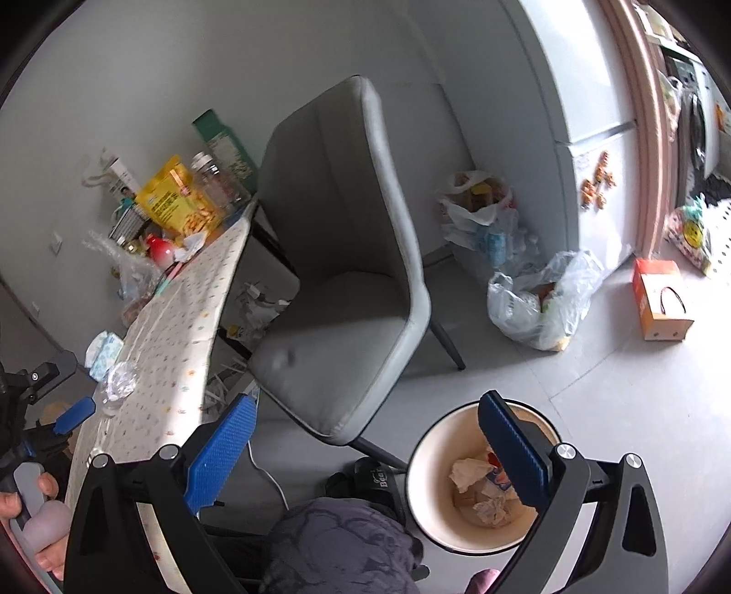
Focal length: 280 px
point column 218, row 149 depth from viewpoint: 28.2 inches
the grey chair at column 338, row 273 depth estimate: 31.5 inches
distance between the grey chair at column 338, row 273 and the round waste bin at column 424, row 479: 23.0 inches
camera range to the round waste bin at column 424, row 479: 16.0 inches
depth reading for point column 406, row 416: 34.6 inches
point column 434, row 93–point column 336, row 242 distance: 27.1 inches
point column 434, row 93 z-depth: 30.0 inches
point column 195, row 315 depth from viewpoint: 12.6 inches
